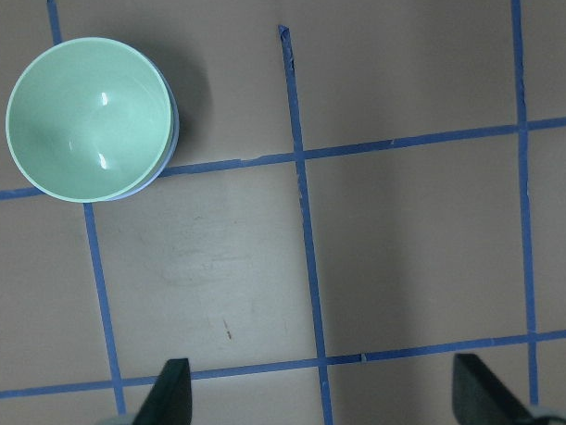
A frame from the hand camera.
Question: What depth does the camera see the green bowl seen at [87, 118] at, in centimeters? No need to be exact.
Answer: 45cm

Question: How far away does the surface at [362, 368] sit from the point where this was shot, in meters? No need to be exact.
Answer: 0.49m

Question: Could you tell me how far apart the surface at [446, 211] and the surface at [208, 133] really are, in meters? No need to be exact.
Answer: 0.27m

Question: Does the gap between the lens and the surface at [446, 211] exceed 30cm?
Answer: yes

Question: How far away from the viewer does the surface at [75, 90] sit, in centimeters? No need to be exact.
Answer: 43cm

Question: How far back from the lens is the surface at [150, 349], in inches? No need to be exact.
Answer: 19in

